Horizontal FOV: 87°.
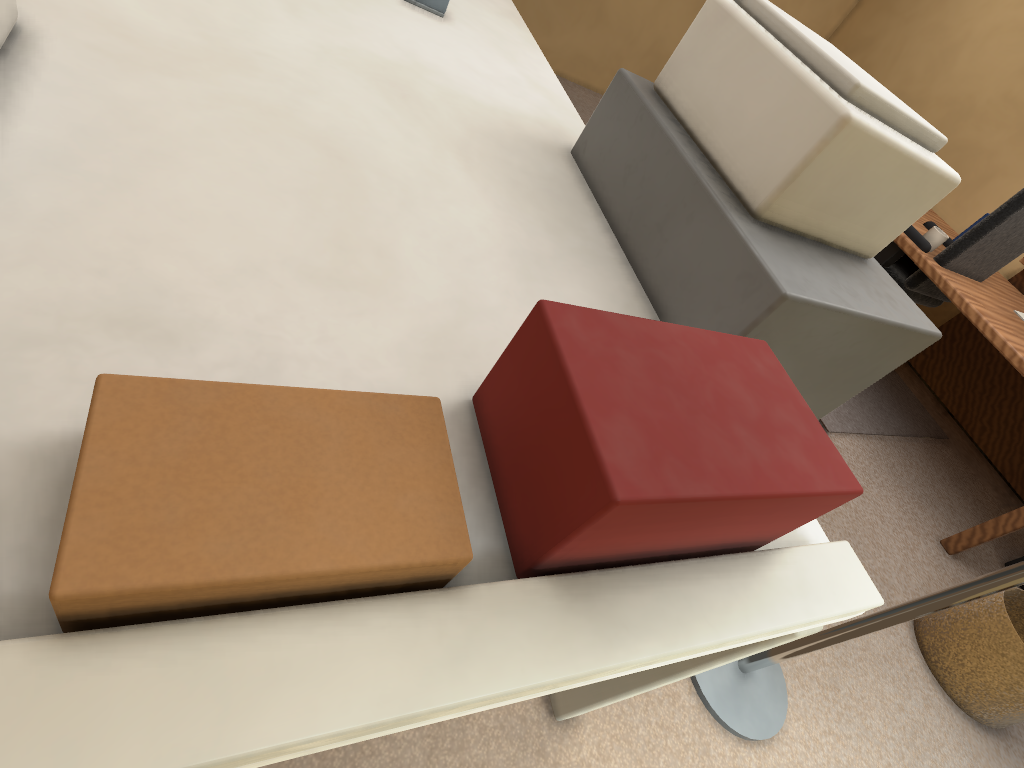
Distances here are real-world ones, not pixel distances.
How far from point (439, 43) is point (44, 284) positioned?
1.160 meters

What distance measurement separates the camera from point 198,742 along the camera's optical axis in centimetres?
33.2

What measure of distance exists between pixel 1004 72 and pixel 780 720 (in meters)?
4.186

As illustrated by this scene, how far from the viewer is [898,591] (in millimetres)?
2101

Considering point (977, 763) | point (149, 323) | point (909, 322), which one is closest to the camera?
point (149, 323)

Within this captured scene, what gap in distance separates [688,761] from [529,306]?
1.192m

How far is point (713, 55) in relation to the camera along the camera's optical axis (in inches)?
40.41

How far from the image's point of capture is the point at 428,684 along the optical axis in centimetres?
40.9

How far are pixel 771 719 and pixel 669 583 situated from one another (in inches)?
48.68

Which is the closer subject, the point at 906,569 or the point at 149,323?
the point at 149,323

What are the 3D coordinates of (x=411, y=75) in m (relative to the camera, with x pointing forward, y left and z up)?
(1.168, 0.216, 0.664)

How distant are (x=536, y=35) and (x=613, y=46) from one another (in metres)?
0.616

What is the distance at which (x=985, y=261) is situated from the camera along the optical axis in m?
2.662

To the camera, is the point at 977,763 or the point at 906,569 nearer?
the point at 977,763

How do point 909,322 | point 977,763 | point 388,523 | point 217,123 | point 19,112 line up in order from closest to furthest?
1. point 388,523
2. point 19,112
3. point 217,123
4. point 909,322
5. point 977,763

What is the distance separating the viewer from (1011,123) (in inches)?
132.06

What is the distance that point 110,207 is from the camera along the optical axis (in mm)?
604

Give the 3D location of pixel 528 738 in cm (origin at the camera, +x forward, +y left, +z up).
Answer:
(117.3, -3.6, -76.6)

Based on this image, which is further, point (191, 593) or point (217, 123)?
point (217, 123)

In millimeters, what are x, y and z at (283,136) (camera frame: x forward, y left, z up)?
(829, 349, 378)

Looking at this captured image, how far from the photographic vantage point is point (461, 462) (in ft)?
2.001

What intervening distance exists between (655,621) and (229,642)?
0.378 meters

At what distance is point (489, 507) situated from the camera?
1.937 feet
